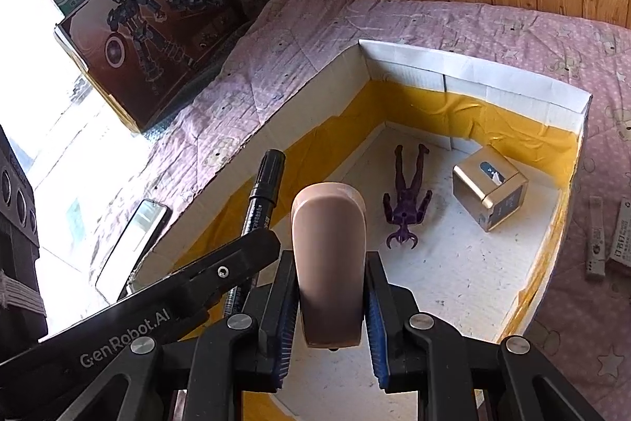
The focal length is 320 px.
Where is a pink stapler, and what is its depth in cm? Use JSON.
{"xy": [328, 241], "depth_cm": 9.7}
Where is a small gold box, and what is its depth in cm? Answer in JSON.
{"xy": [489, 189], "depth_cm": 23.5}
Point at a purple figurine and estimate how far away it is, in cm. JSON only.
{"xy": [405, 199], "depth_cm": 30.2}
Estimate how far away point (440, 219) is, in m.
0.285
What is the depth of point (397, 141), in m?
0.356
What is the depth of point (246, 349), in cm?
7.2
